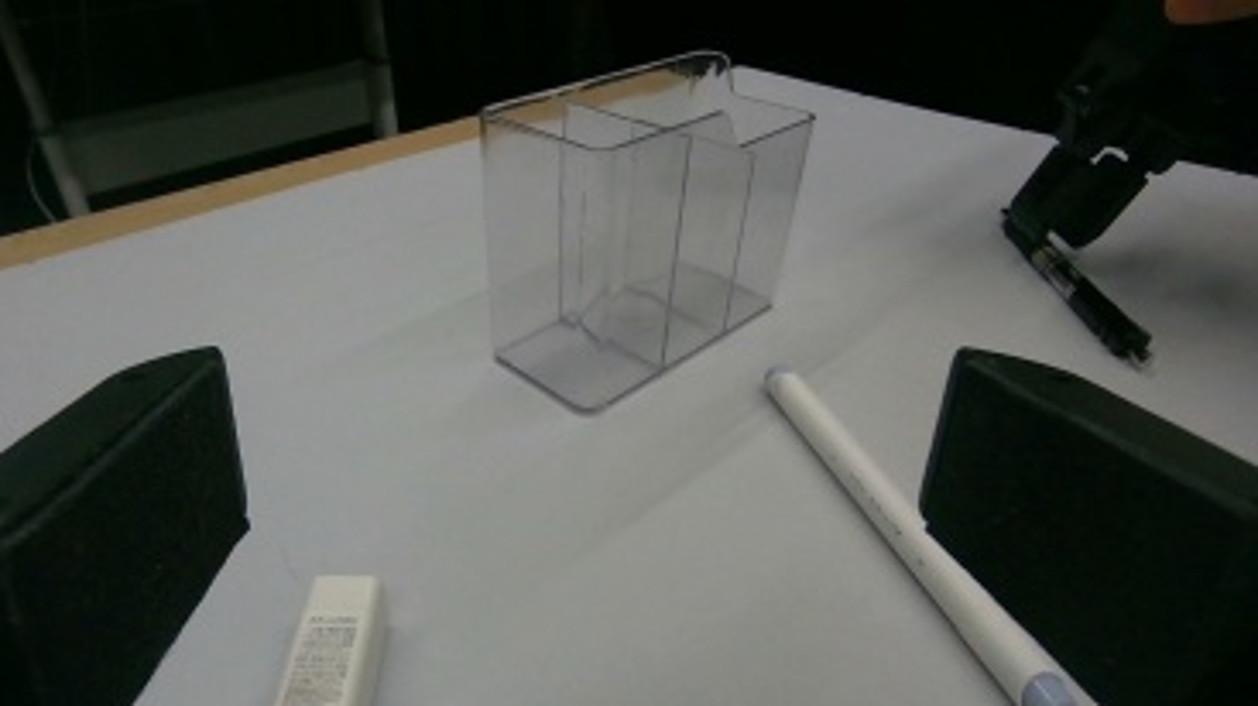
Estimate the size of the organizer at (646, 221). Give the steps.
True span: about 12.8 cm
Opposite edges: (643, 65), (657, 376)
Span in the image = sqrt((657 - 643)^2 + (376 - 65)^2) = 311 px
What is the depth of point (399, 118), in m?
2.33
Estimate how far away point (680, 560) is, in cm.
22.9
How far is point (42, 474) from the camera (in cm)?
6.3
